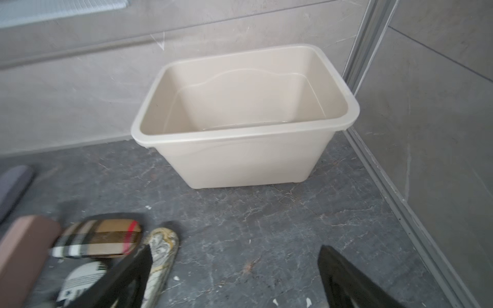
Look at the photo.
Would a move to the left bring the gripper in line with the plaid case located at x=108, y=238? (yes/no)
yes

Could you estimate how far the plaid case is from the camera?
~11.7 inches

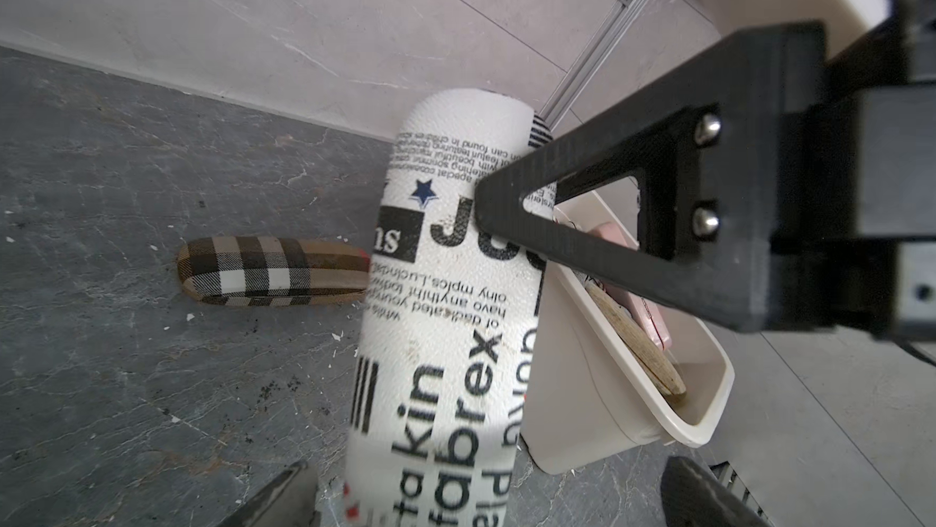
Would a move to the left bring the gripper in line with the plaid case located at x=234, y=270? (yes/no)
yes

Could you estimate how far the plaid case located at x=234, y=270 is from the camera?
~11.2 inches

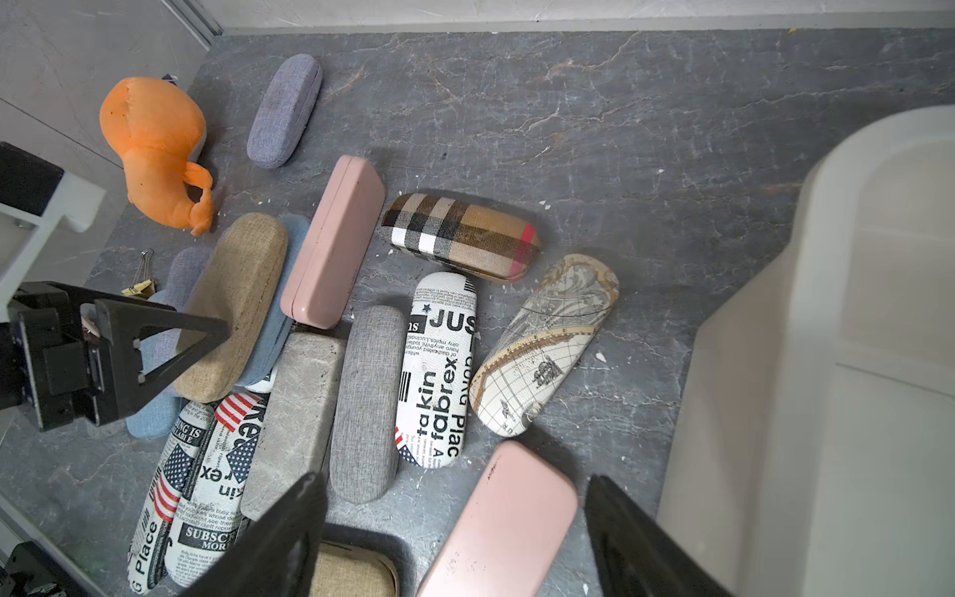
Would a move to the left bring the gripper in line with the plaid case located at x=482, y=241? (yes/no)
no

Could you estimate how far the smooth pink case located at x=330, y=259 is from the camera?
~12.3 inches

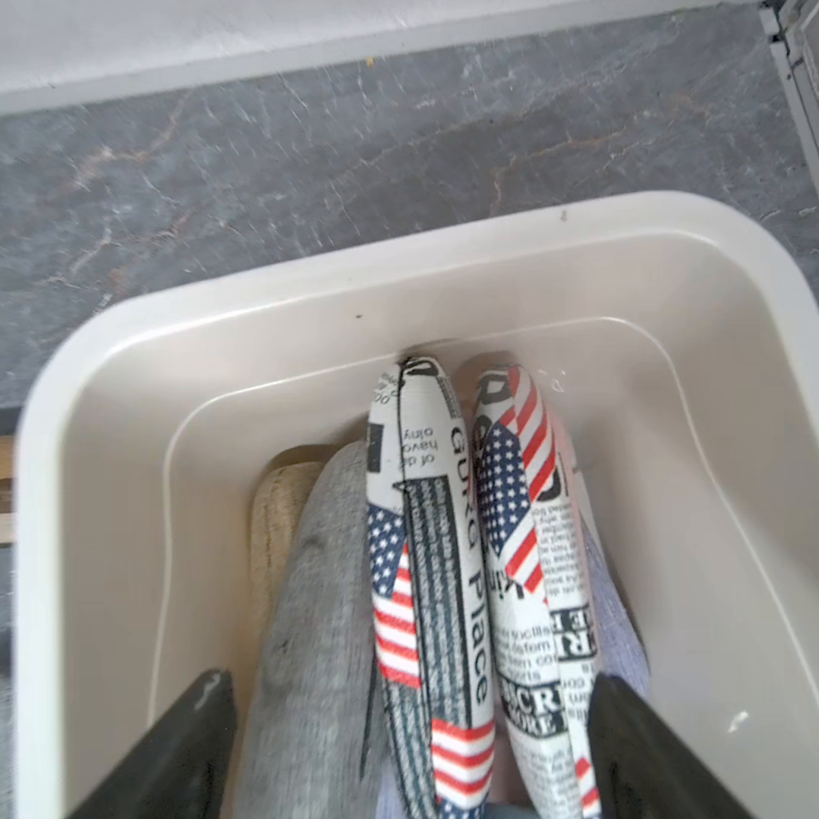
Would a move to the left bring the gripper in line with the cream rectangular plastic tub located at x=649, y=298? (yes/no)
no

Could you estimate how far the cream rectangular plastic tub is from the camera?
~7.0 inches

